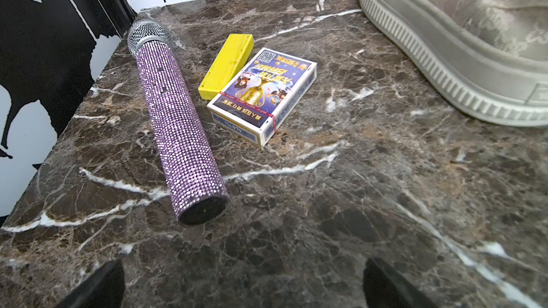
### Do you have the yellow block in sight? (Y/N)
Y.

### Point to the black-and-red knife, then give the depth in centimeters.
I don't see a black-and-red knife.

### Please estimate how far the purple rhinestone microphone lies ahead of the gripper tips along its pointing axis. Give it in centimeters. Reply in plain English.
Looks like 10.7 centimetres.

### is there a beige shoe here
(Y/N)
Y.

